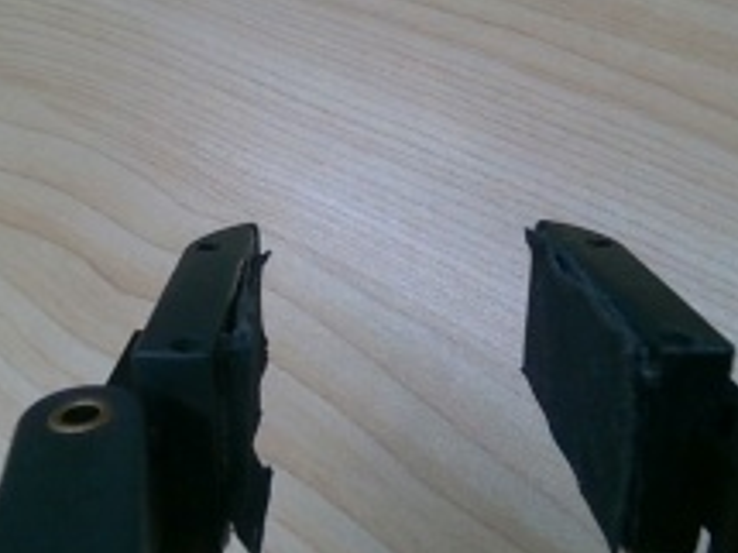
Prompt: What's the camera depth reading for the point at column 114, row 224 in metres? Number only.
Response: 0.195

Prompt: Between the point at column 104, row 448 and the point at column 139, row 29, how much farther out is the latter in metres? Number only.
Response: 0.171

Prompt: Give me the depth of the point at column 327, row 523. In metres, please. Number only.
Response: 0.148

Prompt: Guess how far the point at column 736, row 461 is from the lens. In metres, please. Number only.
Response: 0.069

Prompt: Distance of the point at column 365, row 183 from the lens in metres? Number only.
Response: 0.187

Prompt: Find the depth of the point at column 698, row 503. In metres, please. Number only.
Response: 0.076

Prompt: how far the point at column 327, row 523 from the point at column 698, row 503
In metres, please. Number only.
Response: 0.086

